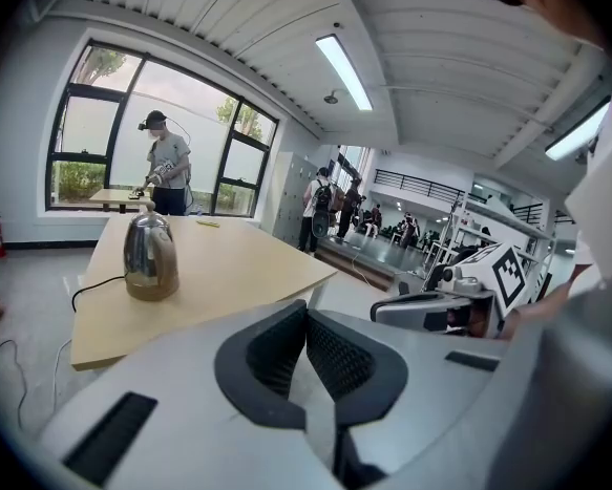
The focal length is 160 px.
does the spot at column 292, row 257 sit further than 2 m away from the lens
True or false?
False.
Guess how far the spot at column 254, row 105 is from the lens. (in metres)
2.16 m.
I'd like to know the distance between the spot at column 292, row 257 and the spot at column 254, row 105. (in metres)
2.99 m.
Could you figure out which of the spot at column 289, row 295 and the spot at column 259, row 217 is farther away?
The spot at column 259, row 217.
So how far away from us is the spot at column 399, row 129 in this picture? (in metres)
2.17 m.
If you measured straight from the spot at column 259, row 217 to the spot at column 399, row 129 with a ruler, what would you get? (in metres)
3.17 m.
